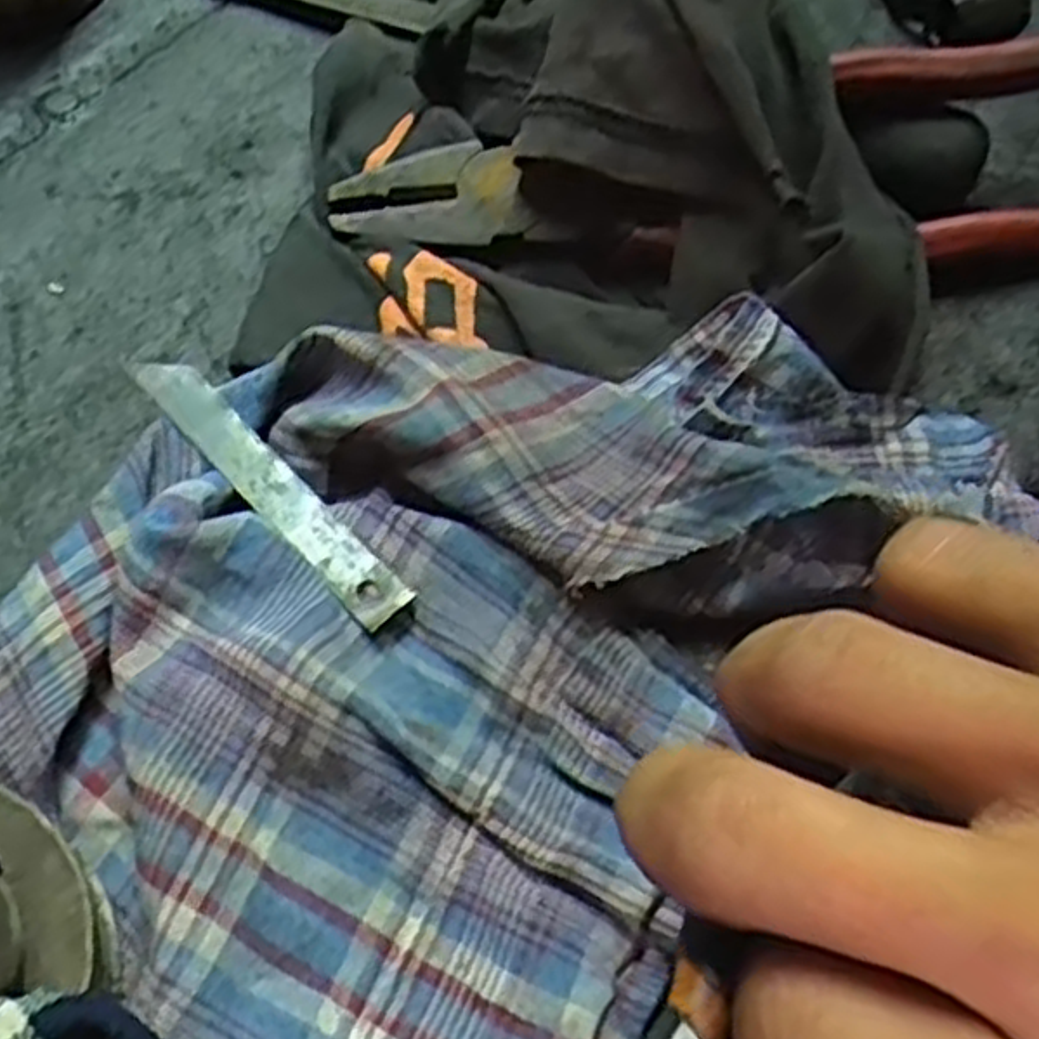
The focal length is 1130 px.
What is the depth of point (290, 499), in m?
0.25
